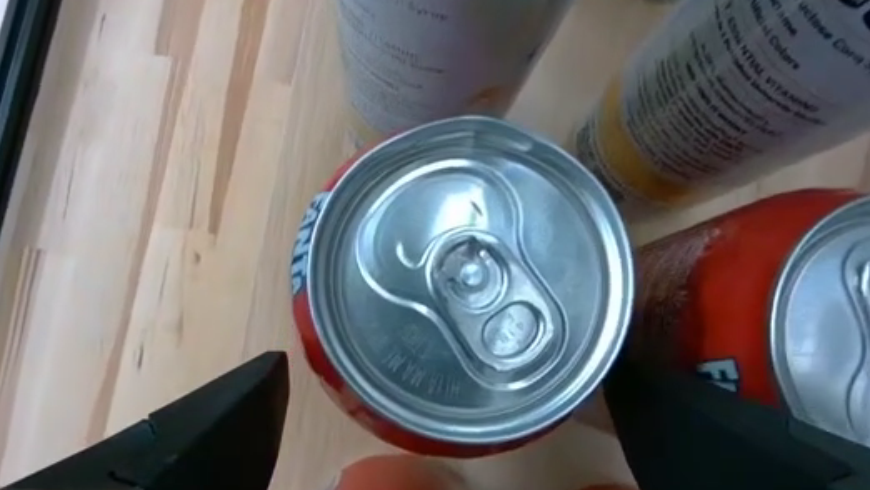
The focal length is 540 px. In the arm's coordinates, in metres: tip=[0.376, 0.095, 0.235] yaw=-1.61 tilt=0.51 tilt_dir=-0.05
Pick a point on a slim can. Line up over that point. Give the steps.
Slim can: at (787, 289)
Spot straight below the gripper: (453, 376)
Offset right in the picture ≈ 0.057 m
Offset up in the picture ≈ 0.015 m
Picture right, in the arm's axes = (cos(yaw), sin(yaw)) = (cos(-1.61), sin(-1.61)) = (-0.039, -0.999)
Picture up, in the arm's axes = (-sin(yaw), cos(yaw)) = (0.999, -0.039)
Move = offset right × picture right + offset up × picture up = 0.057 × (-0.039, -0.999) + 0.015 × (0.999, -0.039) = (0.013, -0.058) m
Target = tip + move = (0.376, 0.095) + (0.013, -0.058) = (0.389, 0.037) m
Distance to move = √(0.013² + (-0.058)²) = 0.059 m
Lined up before moving (within 0.02 m)? 0.059 ≥ 0.02, so no
